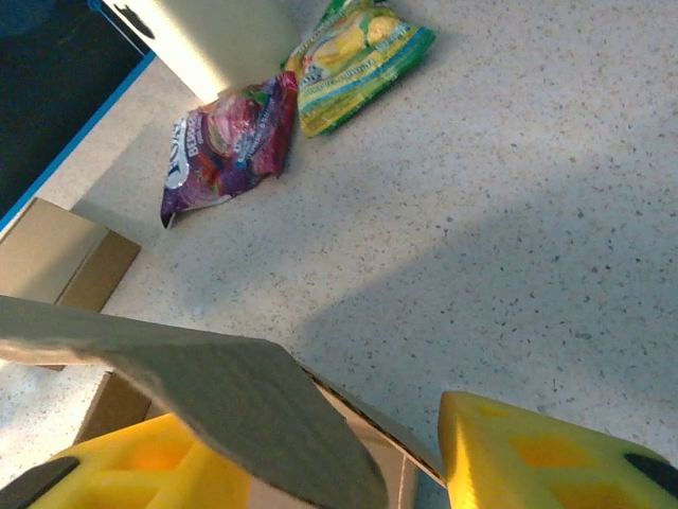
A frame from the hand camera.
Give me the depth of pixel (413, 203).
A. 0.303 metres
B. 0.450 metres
A.
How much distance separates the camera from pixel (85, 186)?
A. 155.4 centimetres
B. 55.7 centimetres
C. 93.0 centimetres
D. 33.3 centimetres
B.
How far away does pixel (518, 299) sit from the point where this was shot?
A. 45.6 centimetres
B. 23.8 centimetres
B.
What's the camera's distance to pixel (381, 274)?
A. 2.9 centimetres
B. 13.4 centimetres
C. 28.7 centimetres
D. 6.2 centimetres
C.
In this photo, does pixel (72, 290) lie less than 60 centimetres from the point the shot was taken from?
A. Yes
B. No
A.
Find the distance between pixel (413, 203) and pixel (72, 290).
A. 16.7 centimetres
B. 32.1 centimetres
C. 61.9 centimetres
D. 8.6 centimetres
B.
